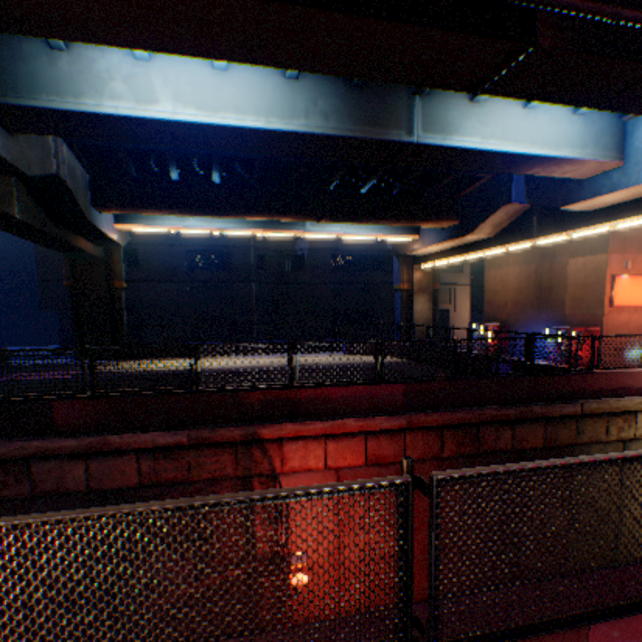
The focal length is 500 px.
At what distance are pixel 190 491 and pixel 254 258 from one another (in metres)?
34.5

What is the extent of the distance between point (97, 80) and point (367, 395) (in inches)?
399

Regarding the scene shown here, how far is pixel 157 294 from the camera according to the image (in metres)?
44.2

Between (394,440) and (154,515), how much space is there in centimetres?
1225

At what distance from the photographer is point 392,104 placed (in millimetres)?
14467

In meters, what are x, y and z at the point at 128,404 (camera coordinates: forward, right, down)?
(12.81, -4.81, 2.20)

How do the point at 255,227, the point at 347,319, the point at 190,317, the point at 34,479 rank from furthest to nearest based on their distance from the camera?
the point at 347,319
the point at 190,317
the point at 255,227
the point at 34,479

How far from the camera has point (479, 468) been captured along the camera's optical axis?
2832 mm

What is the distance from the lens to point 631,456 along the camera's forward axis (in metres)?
3.02

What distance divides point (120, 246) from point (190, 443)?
69.8 ft

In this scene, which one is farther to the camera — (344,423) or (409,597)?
(344,423)

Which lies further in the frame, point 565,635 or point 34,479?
point 34,479

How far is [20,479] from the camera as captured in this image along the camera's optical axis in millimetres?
12135

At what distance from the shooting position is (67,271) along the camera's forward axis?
32.7 metres

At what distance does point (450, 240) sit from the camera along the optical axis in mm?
28007

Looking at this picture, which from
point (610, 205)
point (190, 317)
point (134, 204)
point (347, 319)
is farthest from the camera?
point (347, 319)

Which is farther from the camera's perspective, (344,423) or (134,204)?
(134,204)

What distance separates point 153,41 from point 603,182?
14.4 metres

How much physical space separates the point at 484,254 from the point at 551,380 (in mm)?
14118

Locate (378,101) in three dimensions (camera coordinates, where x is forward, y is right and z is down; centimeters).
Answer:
(1439, 164, -583)

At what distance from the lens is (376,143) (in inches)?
578

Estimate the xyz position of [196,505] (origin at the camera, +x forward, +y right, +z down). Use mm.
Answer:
(2504, -633, 958)

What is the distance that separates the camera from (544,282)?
29.7m
